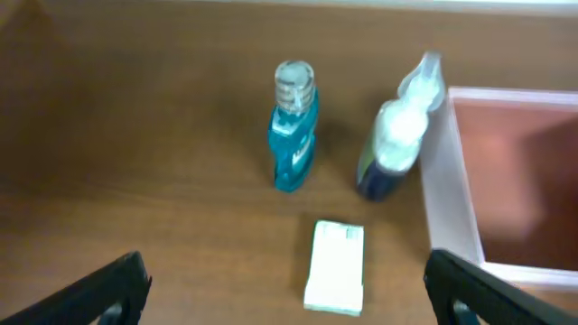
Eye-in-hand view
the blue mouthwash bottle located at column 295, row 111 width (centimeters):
4.3
